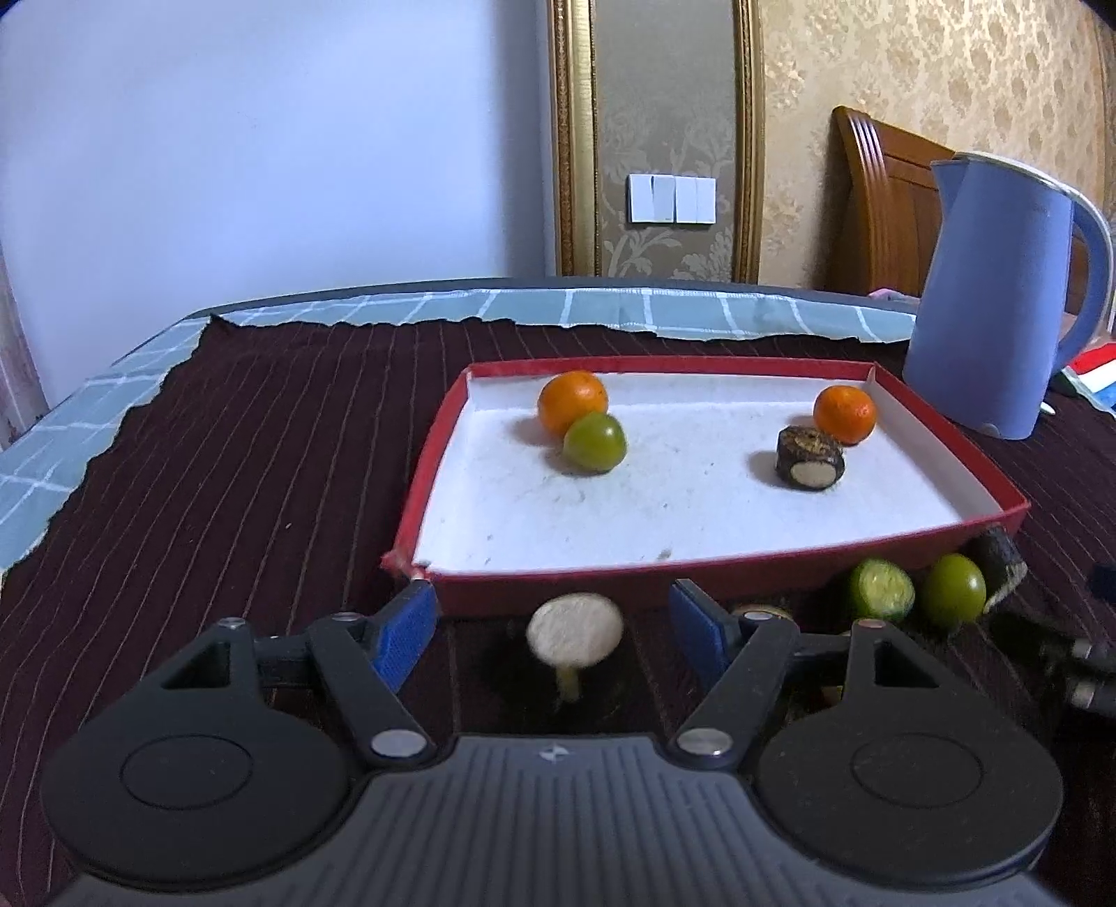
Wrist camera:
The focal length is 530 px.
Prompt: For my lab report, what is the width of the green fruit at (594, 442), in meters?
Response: I'd put it at 0.032 meters.

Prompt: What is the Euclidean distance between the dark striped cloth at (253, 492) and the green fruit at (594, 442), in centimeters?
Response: 21.2 centimeters or so.

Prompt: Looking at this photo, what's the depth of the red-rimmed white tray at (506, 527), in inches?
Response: Around 10.1 inches.

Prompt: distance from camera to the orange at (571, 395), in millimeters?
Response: About 299 millimeters.

